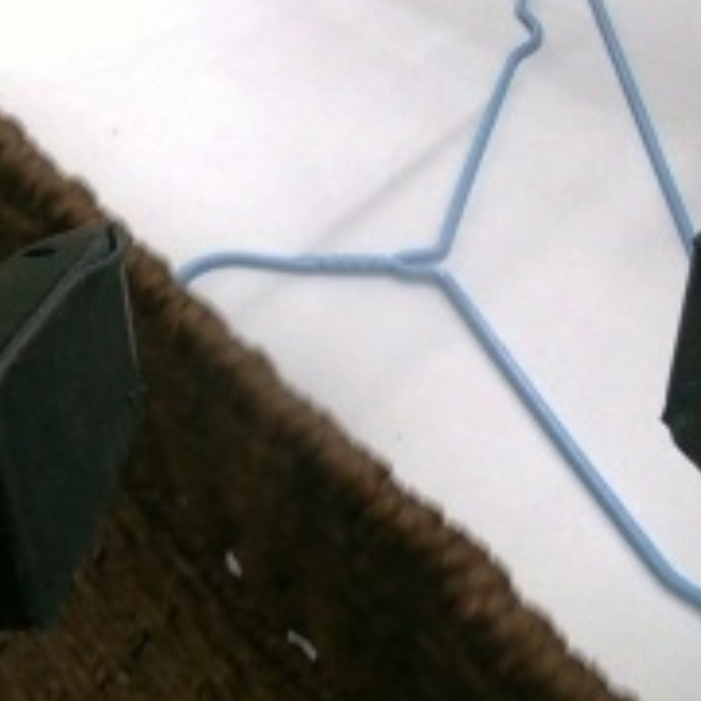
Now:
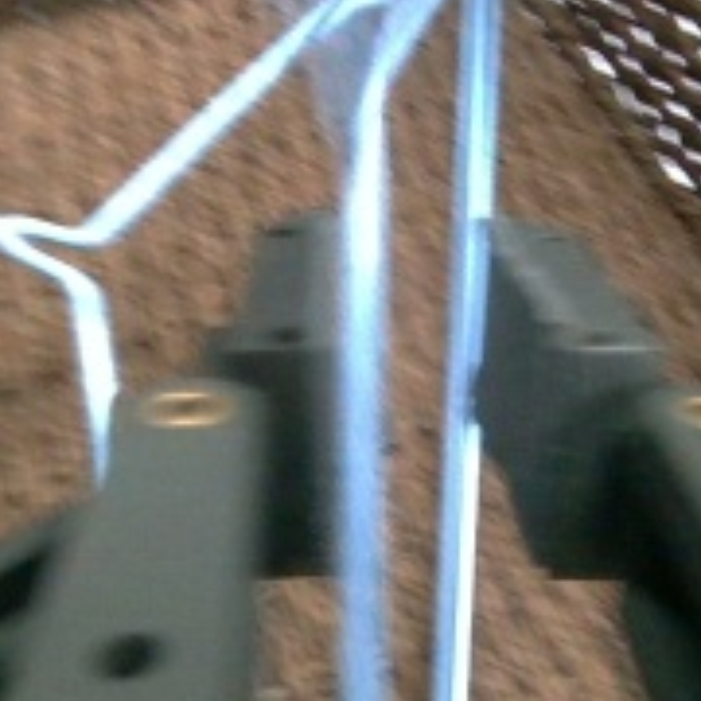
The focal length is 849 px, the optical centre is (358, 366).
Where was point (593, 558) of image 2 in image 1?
on the gripper
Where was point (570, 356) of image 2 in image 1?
moved
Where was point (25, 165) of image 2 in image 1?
out of view
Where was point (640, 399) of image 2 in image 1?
on the gripper
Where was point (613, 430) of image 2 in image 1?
on the gripper
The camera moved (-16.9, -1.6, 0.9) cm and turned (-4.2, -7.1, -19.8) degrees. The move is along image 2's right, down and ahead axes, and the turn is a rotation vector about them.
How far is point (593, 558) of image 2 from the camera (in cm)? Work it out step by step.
Match in image 1: it moves with the camera, so can't triangulate
Depth: about 8.5 cm
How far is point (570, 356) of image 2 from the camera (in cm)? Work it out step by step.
Match in image 1: it moved, so can't triangulate
Depth: about 8.1 cm
